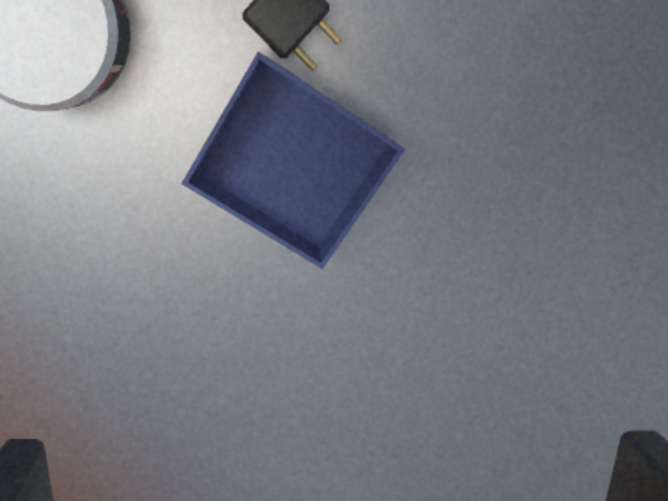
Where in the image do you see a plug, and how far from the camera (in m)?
(289, 14), 0.320 m

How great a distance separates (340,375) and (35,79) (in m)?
0.257

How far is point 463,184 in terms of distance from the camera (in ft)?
1.215

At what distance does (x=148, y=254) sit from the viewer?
14.48 inches

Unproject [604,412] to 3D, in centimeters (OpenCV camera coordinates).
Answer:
(18.5, 11.1, 42.7)

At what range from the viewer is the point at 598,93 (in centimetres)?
36.0

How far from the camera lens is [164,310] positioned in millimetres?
380

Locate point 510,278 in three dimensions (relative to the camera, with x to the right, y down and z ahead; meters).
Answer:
(0.112, 0.018, 0.391)

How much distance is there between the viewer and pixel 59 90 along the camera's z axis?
0.302 m

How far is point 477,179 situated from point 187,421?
0.249 m

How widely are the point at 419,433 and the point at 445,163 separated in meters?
0.188

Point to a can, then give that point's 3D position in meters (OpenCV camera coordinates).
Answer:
[38, 23], at (-0.148, -0.114, 0.291)

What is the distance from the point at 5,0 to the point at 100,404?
255 millimetres

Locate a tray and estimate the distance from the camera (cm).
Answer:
(292, 161), 35.5 cm

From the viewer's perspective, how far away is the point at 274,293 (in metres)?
0.382

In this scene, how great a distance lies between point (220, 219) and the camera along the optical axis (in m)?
0.365

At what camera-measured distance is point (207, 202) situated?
1.184 feet
